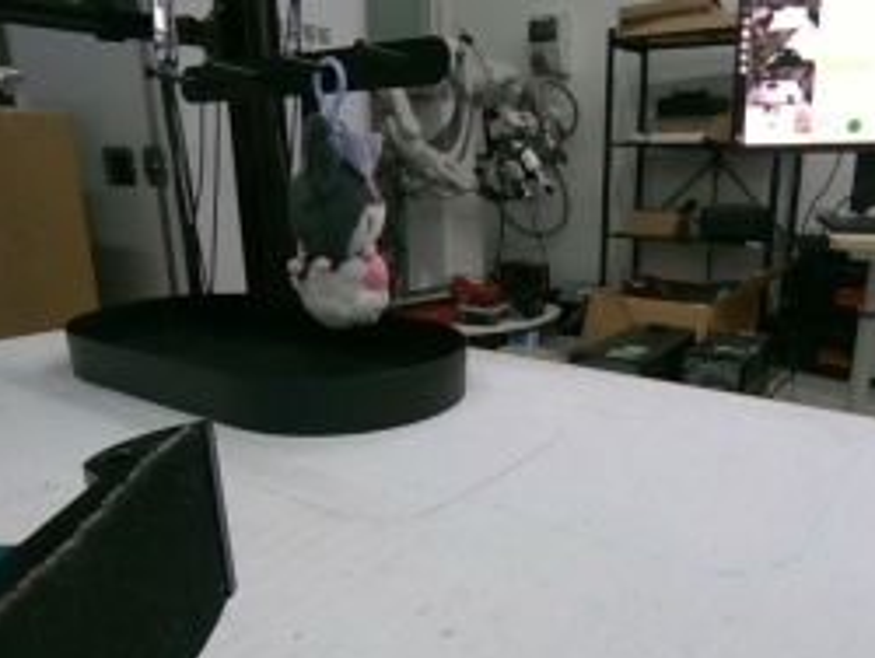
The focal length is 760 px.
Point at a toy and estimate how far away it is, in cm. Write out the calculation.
Position in the image: (341, 271)
Endpoints: (337, 64), (337, 327)
Size in pixels = 327 − 64 = 263 px
Physical size ≈ 15.6 cm
Distance = focal length × physical size ÷ size in pixels = 760 × 15.6 ÷ 263 = 45.1 cm
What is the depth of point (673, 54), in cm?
308.5
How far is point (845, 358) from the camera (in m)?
2.704
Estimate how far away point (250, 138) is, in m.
1.371
